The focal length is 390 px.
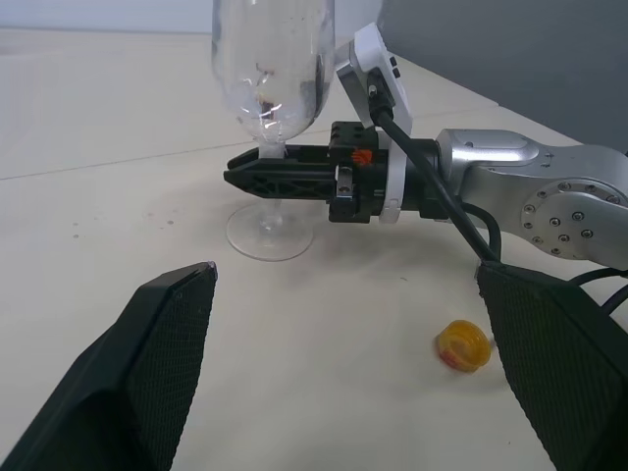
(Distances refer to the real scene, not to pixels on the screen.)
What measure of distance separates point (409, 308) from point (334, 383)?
0.09 m

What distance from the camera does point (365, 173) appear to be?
0.25 meters

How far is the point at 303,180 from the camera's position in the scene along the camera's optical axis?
0.834ft

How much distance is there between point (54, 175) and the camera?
32.6 centimetres

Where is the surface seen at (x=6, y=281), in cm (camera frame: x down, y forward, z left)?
(2.8, 23.7, 19.4)

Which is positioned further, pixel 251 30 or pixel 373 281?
pixel 373 281

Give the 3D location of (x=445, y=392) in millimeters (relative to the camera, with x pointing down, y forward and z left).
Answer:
(96, 234, -79)

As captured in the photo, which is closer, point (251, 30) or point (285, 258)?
point (251, 30)

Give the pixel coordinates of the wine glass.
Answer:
(273, 108)

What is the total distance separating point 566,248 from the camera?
0.24 metres

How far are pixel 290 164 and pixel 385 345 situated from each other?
135mm

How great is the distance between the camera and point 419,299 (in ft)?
0.95

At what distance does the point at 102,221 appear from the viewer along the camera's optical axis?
0.29 meters

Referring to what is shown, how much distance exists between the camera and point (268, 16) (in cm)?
18.4

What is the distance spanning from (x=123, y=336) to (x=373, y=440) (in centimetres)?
17.6

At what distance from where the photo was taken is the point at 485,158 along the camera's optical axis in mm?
243

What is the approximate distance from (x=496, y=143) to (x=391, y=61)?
0.286ft

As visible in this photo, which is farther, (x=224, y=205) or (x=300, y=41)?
(x=224, y=205)
